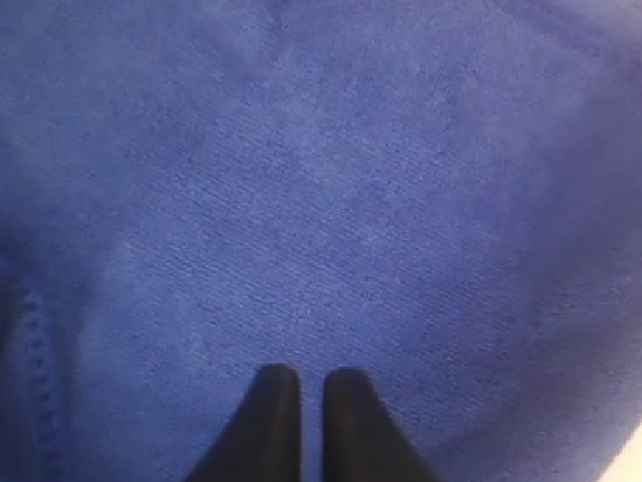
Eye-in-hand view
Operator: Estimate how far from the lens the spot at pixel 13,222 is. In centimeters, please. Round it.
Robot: The depth is 17cm.
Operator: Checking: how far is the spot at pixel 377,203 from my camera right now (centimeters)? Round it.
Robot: It's 18cm away.
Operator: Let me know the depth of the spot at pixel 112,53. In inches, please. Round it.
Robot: About 7in from the camera.
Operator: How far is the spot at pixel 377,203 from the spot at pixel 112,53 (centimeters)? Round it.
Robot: Roughly 7cm.
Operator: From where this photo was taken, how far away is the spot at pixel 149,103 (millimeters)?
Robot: The depth is 172mm.
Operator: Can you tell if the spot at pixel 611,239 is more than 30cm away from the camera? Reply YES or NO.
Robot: NO
